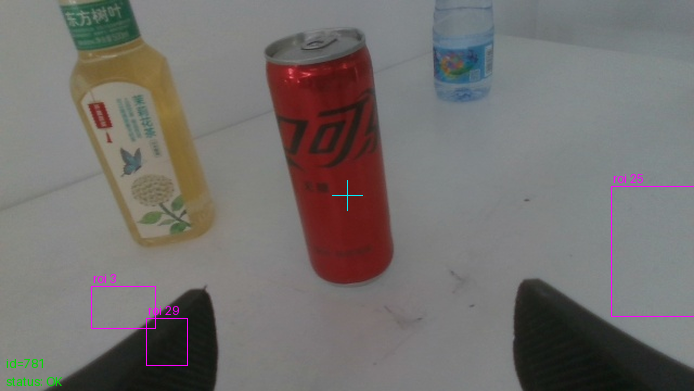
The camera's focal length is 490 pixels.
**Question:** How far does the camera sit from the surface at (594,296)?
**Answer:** 28.0 centimeters

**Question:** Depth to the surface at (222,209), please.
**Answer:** 41.7 centimeters

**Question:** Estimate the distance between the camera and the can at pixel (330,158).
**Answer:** 25.5 centimeters

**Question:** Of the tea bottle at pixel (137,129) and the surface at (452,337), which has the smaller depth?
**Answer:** The surface at (452,337)

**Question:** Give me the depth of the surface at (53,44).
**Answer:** 44.3 centimeters

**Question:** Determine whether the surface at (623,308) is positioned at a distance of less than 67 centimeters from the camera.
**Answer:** Yes

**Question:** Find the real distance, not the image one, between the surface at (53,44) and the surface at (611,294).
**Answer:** 48.6 centimeters

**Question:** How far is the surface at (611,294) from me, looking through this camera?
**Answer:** 28.0 centimeters

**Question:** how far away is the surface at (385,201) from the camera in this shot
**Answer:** 29.8 centimeters

